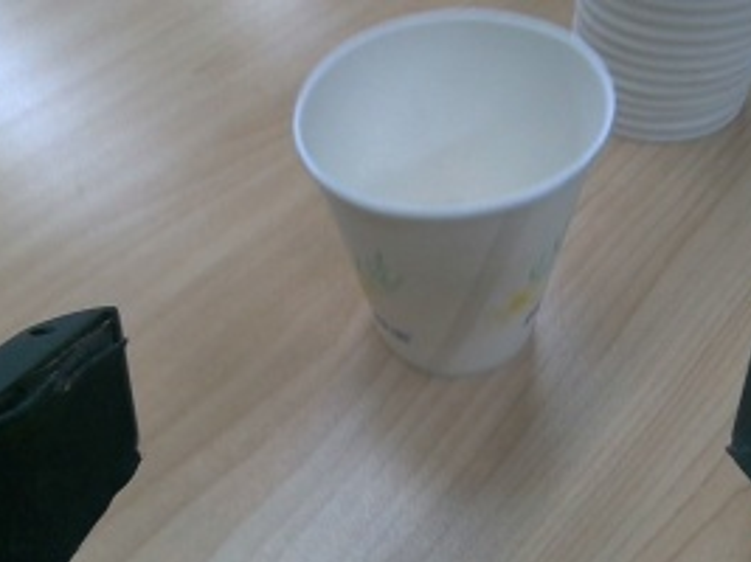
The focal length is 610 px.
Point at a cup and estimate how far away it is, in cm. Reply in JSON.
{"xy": [457, 181], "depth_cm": 18.7}
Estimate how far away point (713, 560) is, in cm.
15.4
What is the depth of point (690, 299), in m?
0.198
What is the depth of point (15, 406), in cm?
6.6
